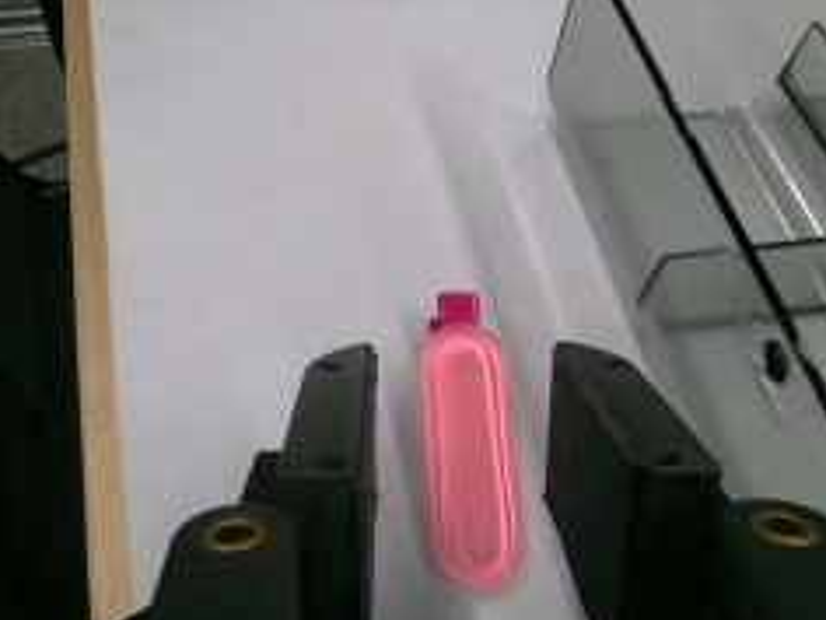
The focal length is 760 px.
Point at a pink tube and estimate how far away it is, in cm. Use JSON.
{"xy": [467, 408], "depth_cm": 13.2}
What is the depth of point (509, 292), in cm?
15.7
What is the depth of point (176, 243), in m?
0.157
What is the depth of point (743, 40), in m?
0.168
